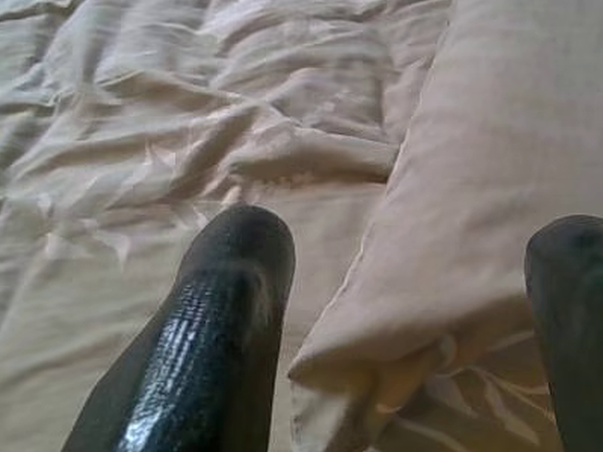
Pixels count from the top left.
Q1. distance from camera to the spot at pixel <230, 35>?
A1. Around 51.8 cm

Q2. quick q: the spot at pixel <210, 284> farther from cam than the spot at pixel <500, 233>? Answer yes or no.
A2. No

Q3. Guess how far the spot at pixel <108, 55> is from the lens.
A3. Around 52.4 cm

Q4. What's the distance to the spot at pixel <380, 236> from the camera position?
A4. Around 26.7 cm

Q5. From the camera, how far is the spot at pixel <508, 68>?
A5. Around 29.1 cm

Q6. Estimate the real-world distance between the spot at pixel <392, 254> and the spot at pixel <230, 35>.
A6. Around 33.2 cm

